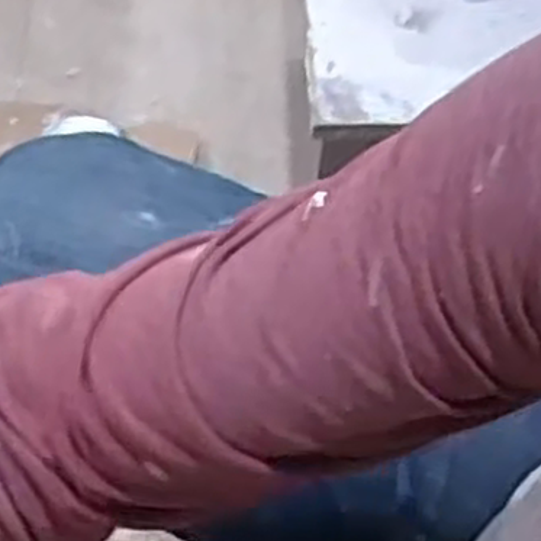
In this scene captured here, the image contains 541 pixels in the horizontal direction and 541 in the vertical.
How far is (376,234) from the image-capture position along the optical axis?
0.304m

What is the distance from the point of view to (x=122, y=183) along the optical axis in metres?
0.556

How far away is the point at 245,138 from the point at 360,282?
33.67 inches

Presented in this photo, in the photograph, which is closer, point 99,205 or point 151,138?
point 99,205

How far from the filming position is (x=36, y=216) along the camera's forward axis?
0.539m

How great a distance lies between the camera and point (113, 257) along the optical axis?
54.4 centimetres

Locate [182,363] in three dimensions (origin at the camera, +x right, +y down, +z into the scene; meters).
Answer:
(-0.026, 0.027, 0.322)

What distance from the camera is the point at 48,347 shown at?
33.9cm

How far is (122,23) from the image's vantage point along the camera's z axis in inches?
51.17

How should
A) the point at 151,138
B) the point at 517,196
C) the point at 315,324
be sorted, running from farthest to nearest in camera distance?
the point at 151,138 > the point at 315,324 > the point at 517,196

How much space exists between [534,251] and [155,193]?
31.1 centimetres

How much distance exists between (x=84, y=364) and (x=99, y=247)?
210mm

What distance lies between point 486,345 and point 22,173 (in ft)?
1.065

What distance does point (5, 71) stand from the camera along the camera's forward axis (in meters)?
1.224

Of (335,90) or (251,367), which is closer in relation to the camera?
(251,367)

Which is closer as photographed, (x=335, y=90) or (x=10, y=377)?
(x=10, y=377)

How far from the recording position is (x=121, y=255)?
1.792ft

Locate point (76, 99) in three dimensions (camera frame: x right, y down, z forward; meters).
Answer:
(-0.217, -0.191, 1.217)

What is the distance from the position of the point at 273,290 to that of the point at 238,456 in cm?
5.3

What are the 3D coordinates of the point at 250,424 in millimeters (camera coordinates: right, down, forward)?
(-6, 45, 324)

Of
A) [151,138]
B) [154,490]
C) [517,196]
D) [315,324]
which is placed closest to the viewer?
[517,196]

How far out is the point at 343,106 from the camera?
81.3cm

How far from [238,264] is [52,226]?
0.760ft
